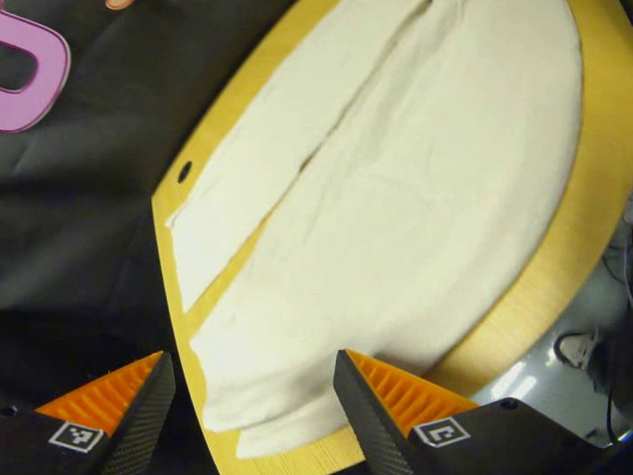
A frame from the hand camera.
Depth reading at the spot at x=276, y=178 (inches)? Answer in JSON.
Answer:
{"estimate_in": 14.3}
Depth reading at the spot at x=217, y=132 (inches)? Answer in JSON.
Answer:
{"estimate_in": 23.7}
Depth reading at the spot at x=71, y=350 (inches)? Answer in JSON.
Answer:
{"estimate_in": 21.1}
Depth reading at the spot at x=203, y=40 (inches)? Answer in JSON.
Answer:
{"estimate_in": 21.7}
